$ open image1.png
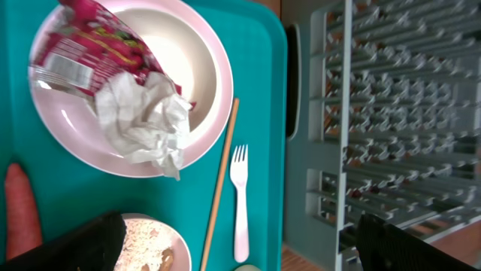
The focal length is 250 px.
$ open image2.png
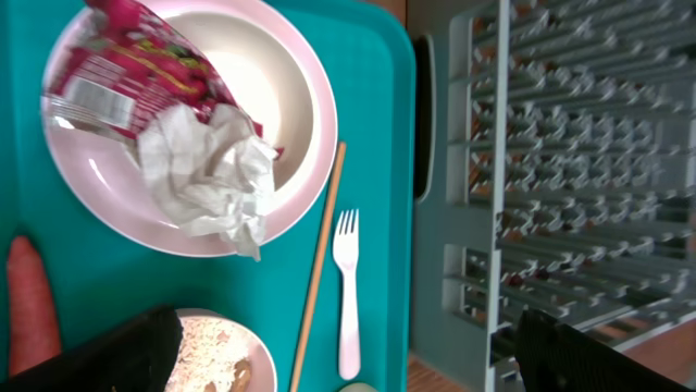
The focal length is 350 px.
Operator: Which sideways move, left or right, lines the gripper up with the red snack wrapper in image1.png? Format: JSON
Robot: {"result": "left"}
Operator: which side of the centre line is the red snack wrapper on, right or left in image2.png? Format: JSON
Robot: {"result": "left"}
